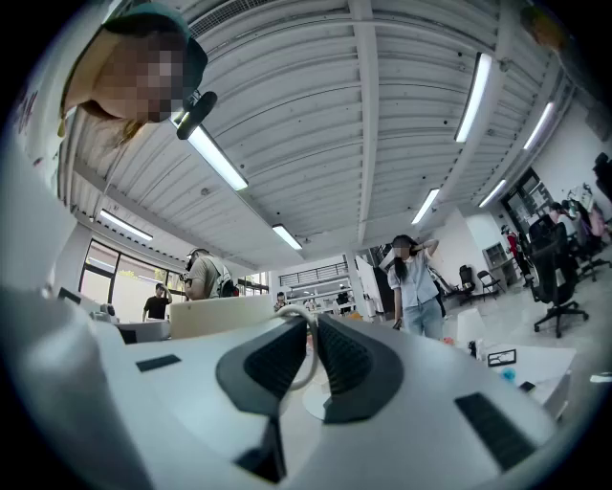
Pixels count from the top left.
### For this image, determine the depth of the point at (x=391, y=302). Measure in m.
Roughly 5.691 m from the viewpoint.

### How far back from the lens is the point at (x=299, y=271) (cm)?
500.3 cm, roughly.

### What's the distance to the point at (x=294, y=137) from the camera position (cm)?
I'd say 152.1 cm.

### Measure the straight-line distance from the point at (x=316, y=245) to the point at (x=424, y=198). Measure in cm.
Around 321.7 cm.

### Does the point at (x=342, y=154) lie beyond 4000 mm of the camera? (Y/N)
N.

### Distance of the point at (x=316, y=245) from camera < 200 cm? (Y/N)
N.

